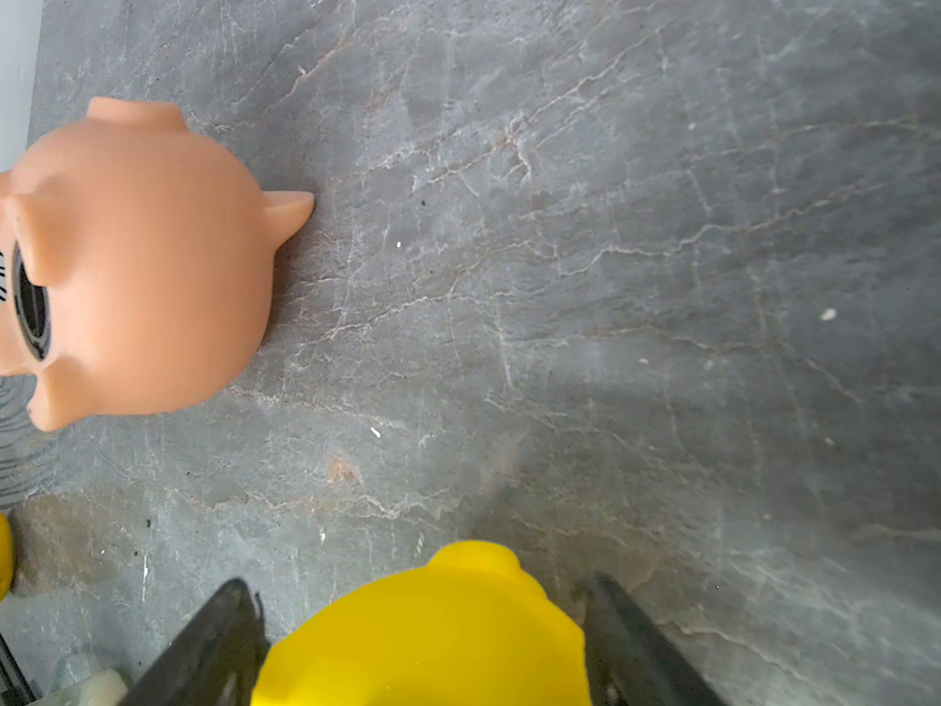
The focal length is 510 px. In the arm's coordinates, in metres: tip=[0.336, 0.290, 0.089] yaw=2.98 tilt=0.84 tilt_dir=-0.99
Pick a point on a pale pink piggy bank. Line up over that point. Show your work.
Pale pink piggy bank: pixel (127, 275)
Where the gripper would land: (571, 515)
Error right in the picture: about -0.118 m
Error up in the picture: about 0.069 m
Picture right, in the arm's axes = (cos(yaw), sin(yaw)) = (cos(2.98), sin(2.98)) = (-0.987, 0.161)
Picture up, in the arm's axes = (-sin(yaw), cos(yaw)) = (-0.161, -0.987)
Move = error right * picture right + error up * picture up = -0.118 * (-0.987, 0.161) + 0.069 * (-0.161, -0.987) = (0.105, -0.087) m
Target = tip + move = (0.336, 0.290) + (0.105, -0.087) = (0.441, 0.203) m
Length of the move = sqrt(0.105^2 + (-0.087)^2) = 0.136 m
Lined up before moving (within 0.02 m)? 0.136 >= 0.02, so no
